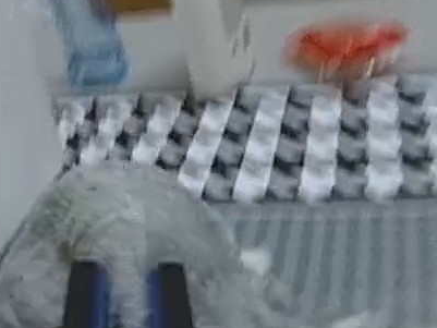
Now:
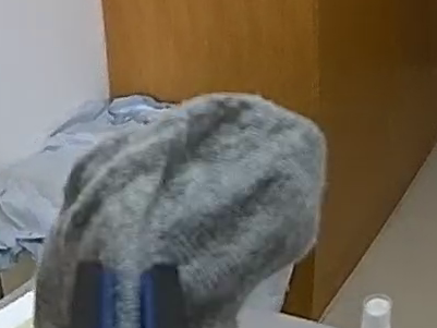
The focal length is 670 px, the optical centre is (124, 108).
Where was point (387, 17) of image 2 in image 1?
out of view
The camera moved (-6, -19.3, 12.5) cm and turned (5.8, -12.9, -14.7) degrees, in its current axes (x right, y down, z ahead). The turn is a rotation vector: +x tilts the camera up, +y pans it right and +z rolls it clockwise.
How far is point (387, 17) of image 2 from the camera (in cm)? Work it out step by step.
In image 1: out of view, so can't triangulate
Depth ≈ 179.1 cm
